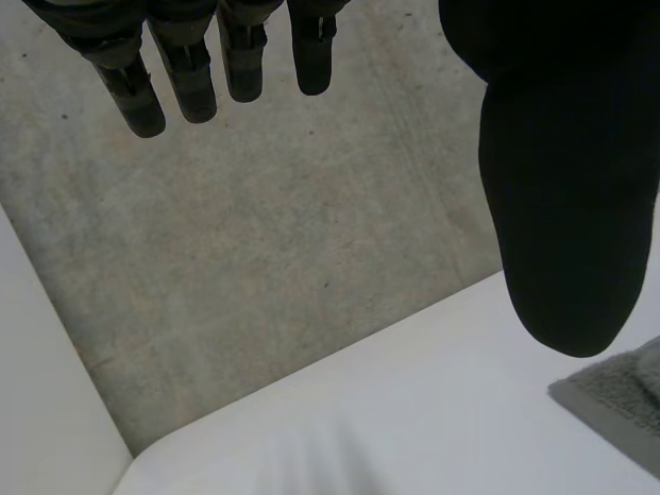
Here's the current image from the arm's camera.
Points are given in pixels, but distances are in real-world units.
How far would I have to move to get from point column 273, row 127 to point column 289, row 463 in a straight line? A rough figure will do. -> about 440 millimeters
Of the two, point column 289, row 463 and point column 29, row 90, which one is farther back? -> point column 29, row 90
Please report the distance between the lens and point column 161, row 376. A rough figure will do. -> about 598 millimeters
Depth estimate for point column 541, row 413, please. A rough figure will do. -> about 326 millimeters
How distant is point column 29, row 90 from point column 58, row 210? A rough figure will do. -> about 164 millimeters
